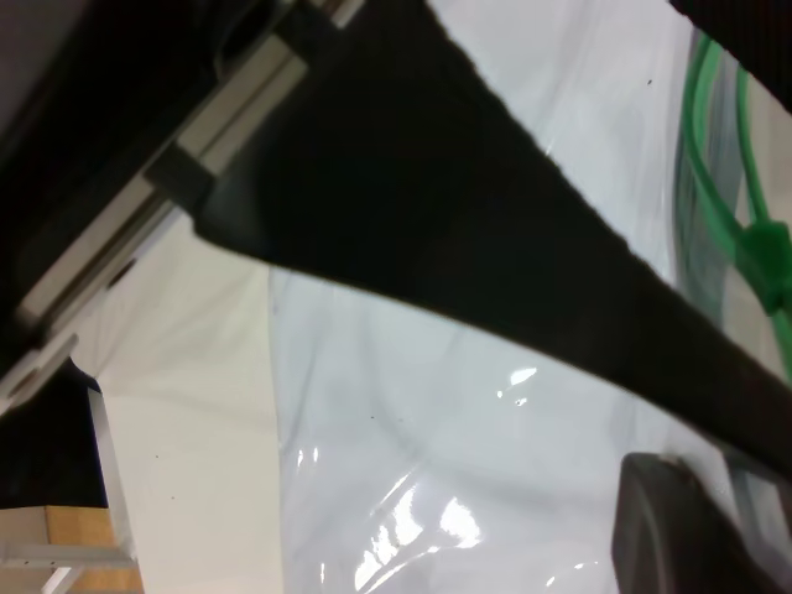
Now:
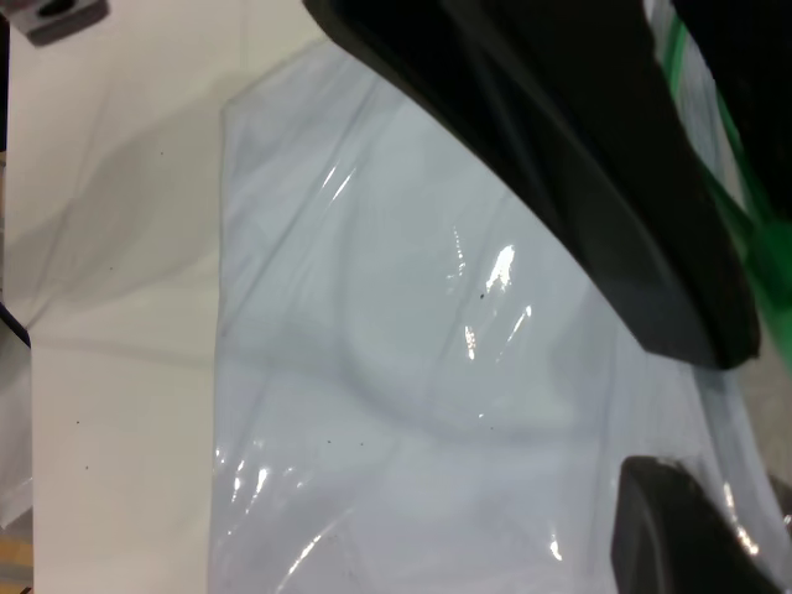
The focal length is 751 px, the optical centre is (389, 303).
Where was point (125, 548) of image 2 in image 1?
[224, 566]
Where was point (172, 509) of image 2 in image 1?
[258, 521]
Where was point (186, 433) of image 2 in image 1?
[256, 447]
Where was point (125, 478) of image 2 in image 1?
[211, 500]
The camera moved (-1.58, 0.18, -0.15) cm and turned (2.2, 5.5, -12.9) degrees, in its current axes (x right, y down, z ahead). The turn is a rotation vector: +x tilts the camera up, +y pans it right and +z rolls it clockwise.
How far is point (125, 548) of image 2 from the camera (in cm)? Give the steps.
Match in image 1: (224, 566)
Lens distortion: small
Without the rotation = (224, 566) rotated by (-2.2, -5.5, 12.9) degrees = (83, 553)
Disparity in x = 83 − 125 = -42 px
Pixels from centre = 83 − 389 = -306 px
Depth = (focal length × move right − pixels from centre × move ahead) / disparity = (751 × (-1.58) − (-306) × (-0.15)) / (-42) = (-1186.58 − 45.9) / (-42) = -1232.48 / (-42) = 29.3 cm
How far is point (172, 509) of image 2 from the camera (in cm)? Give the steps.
Match in image 1: (258, 521)
Lens distortion: small
Without the rotation = (258, 521) rotated by (-2.2, -5.5, 12.9) degrees = (130, 514)
Disparity in x = 130 − 172 = -42 px
Pixels from centre = 130 − 389 = -259 px
Depth = (focal length × move right − pixels from centre × move ahead) / disparity = (751 × (-1.58) − (-259) × (-0.15)) / (-42) = (-1186.58 − 38.85) / (-42) = -1225.43 / (-42) = 29.2 cm
